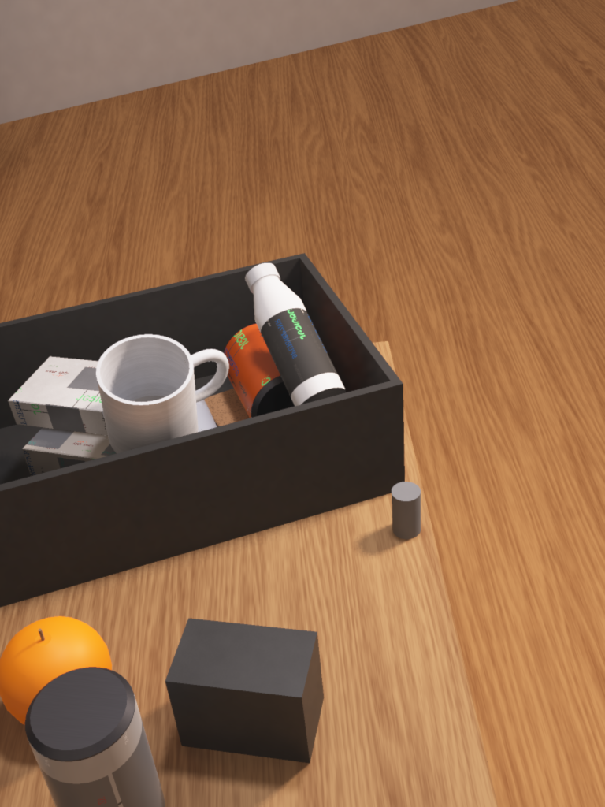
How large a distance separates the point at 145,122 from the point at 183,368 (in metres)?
2.855

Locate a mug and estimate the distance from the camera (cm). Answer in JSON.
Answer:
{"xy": [152, 380], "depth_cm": 84.9}

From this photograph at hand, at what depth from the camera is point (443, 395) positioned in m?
2.026

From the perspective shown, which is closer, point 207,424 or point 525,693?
point 207,424

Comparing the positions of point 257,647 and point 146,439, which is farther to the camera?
point 146,439

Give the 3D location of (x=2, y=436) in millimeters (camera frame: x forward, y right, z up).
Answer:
(1000, -310, -34)

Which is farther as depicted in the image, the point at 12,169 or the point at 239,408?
the point at 12,169

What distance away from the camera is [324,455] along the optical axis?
2.747 ft

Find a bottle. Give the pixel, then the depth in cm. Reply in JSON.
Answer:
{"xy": [291, 338], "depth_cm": 84.4}

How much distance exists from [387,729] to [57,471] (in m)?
0.318

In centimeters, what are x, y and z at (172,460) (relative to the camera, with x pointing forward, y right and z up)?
(78.6, -10.6, -4.6)

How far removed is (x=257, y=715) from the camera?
652 mm

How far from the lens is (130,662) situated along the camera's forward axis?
0.757 meters

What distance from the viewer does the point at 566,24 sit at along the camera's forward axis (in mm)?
3998

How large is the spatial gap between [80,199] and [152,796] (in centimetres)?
257.2

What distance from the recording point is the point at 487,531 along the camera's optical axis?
169.8cm

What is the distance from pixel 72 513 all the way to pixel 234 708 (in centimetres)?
22.5

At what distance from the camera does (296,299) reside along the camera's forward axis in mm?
868

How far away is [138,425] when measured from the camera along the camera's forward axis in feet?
2.556
